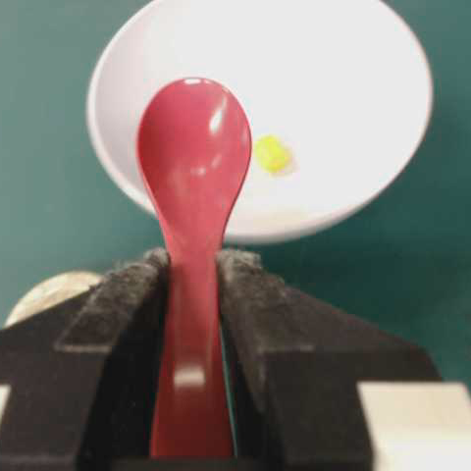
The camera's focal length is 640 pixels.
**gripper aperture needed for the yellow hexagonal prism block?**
Probably around 2.0 cm.

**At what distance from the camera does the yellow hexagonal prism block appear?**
The depth is 32.9 cm.

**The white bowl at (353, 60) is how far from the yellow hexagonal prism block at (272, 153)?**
Estimated: 6.6 cm.

